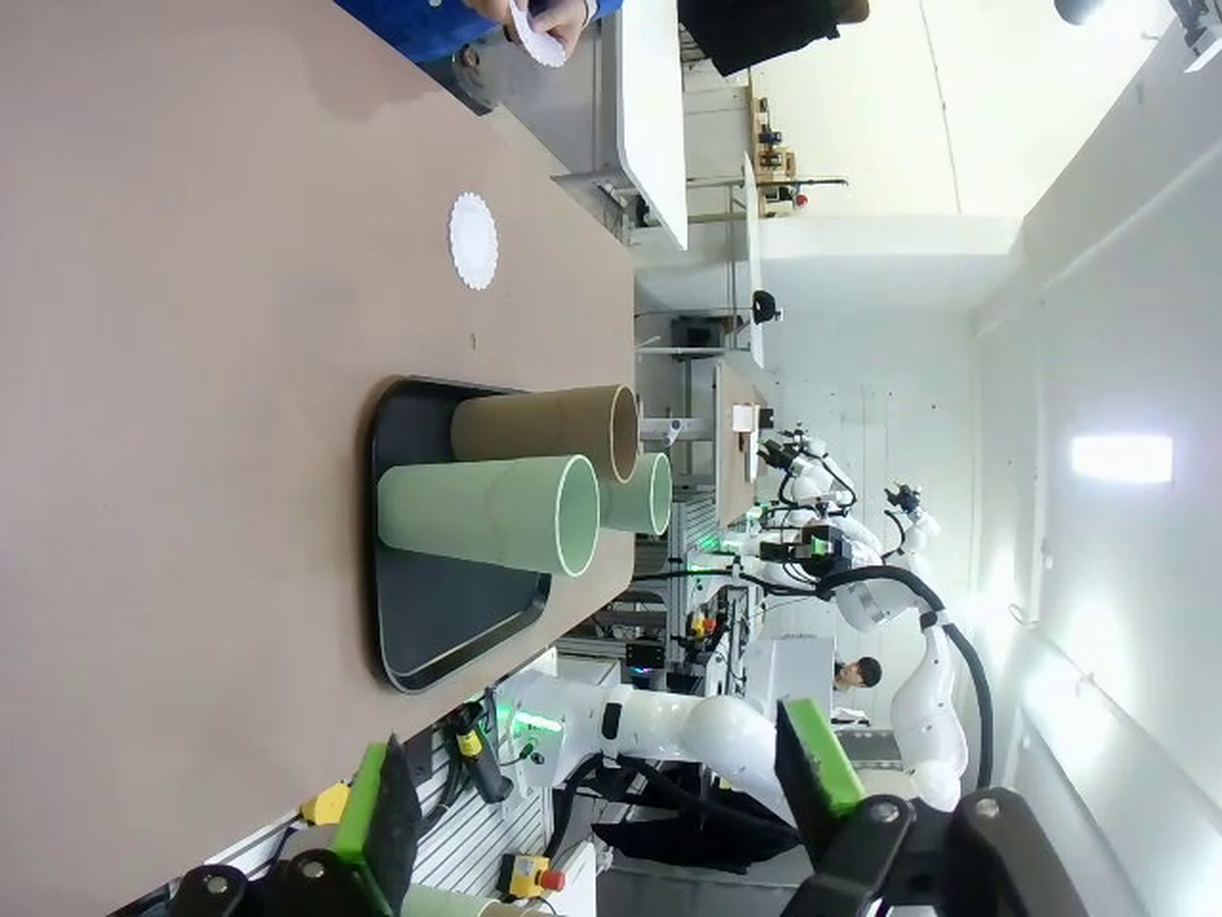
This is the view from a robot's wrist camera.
At its longest, the mint green cup at pixel (524, 514) measures roughly sixteen centimetres.
For the mint green cup at pixel (524, 514), the width is seven centimetres.
From the lens, the black tray at pixel (440, 610) is about sixty centimetres away.
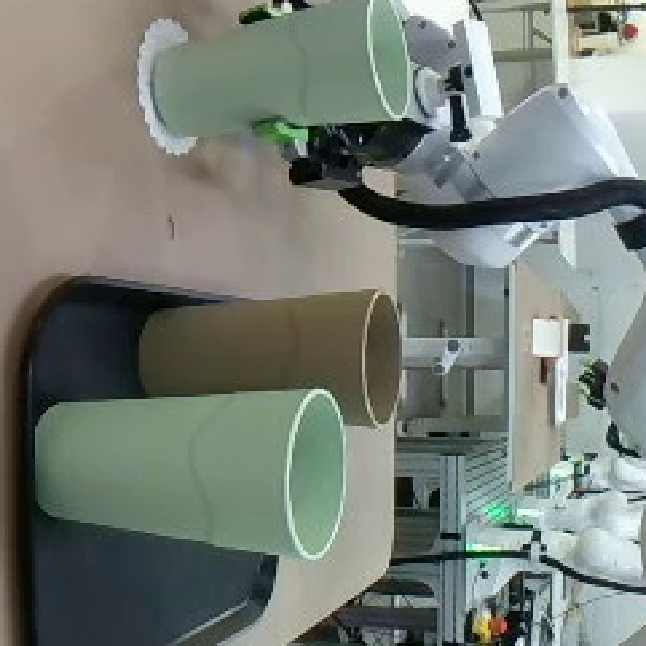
From the lens, the mint green cup at pixel (242, 473) is about forty-four centimetres away.
